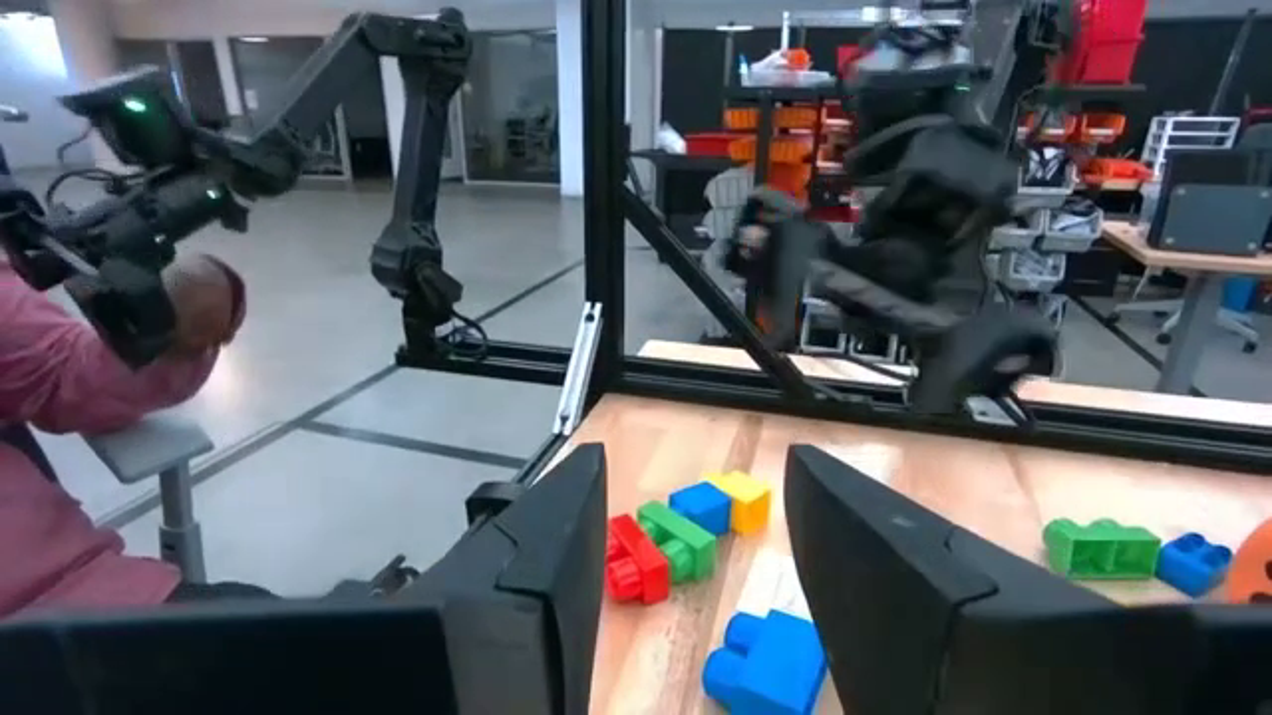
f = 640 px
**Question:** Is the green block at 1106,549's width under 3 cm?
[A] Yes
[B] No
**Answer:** [B] No

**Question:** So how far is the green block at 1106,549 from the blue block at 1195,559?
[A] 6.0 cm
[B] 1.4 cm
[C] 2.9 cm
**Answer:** [A] 6.0 cm

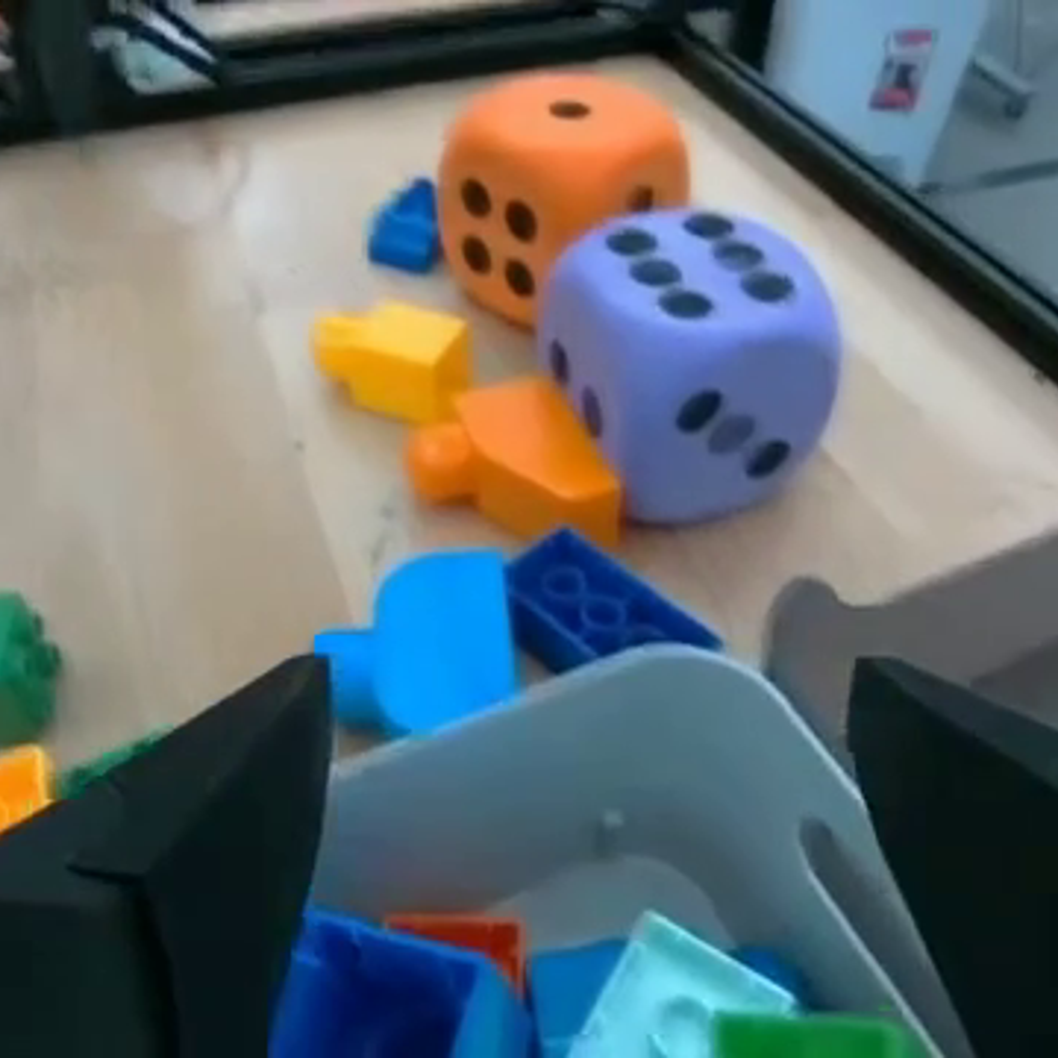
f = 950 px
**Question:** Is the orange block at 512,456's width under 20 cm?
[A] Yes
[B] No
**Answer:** [A] Yes

